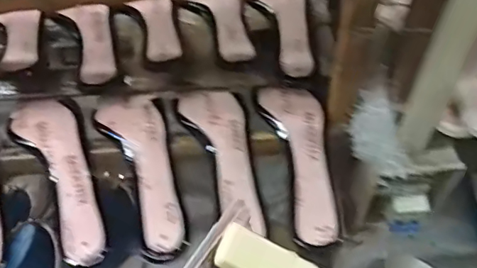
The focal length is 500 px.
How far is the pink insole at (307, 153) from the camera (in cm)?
51.1
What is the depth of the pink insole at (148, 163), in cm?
51.2
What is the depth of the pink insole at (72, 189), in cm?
50.7
